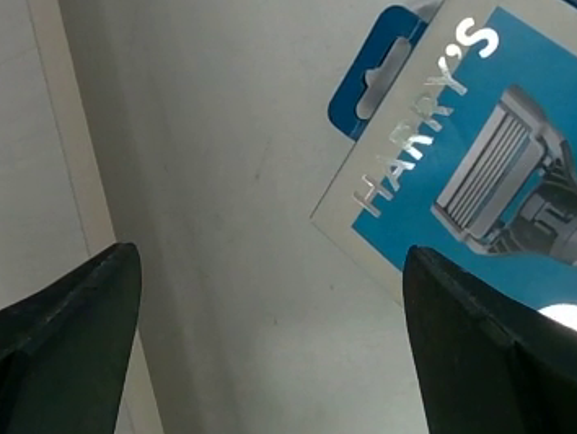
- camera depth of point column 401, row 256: 9 in
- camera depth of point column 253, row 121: 11 in
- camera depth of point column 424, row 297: 5 in
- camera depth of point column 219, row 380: 13 in
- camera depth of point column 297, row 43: 10 in
